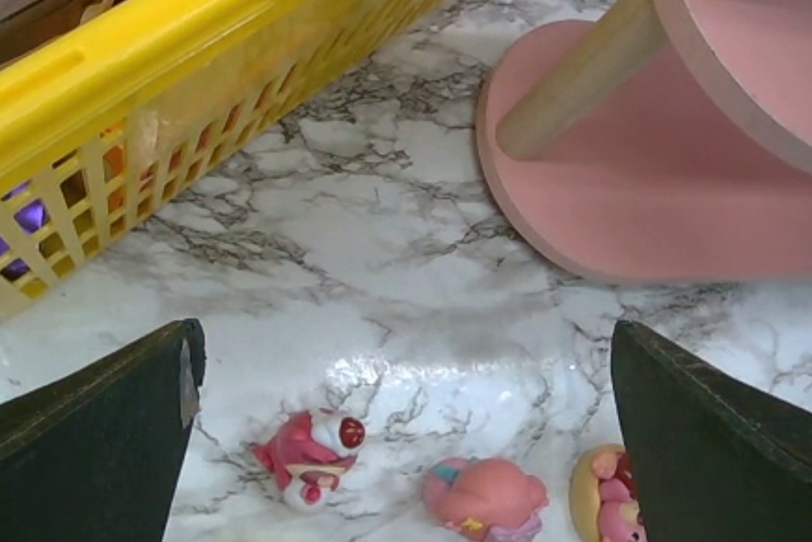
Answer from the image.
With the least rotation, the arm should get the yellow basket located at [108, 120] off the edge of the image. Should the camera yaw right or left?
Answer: right
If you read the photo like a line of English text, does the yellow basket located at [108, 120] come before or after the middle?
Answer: before
